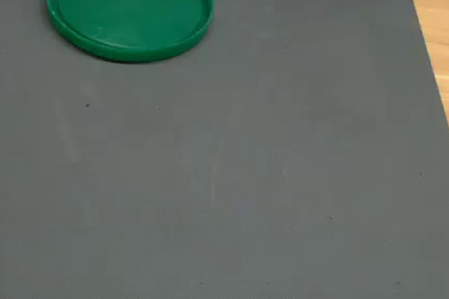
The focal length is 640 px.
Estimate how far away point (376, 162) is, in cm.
30.0
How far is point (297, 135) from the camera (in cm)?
30.5
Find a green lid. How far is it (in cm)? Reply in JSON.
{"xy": [131, 18], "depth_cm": 33.5}
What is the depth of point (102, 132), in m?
0.29
